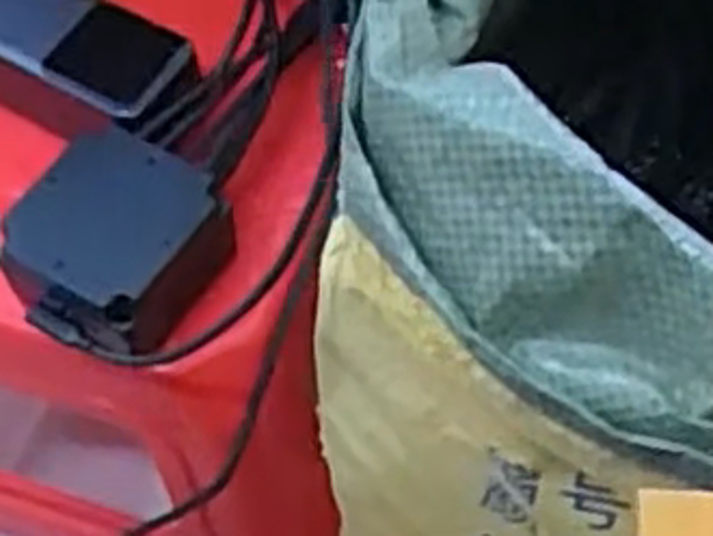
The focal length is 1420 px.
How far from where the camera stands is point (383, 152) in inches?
19.47

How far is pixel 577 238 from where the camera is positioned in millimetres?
453

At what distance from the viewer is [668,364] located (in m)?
0.46

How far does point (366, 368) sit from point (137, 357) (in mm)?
99

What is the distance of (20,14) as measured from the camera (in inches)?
26.66

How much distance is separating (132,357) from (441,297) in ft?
0.56

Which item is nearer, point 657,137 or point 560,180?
point 560,180

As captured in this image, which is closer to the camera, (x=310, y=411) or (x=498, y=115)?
(x=498, y=115)

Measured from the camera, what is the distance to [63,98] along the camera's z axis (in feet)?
2.16

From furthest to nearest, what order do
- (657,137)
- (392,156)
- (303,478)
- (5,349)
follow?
(303,478) → (5,349) → (657,137) → (392,156)

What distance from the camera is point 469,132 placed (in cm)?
47.0

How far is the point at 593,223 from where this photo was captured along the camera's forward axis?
1.472 ft

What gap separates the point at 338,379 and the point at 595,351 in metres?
0.19

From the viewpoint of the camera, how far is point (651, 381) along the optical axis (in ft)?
1.52

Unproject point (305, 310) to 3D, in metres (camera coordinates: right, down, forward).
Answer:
(-0.023, 0.019, 0.640)

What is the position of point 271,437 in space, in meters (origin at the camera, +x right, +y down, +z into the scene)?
(-0.042, 0.084, 0.704)

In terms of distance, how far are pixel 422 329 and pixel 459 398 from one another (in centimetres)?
7.9

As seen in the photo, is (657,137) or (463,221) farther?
(657,137)

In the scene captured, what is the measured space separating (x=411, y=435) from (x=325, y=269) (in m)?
0.08

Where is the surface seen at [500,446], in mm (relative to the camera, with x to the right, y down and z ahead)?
(58, 72, 572)

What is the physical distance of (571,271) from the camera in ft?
1.51

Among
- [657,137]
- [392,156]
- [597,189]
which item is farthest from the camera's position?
[657,137]

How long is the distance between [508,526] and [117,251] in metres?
0.21
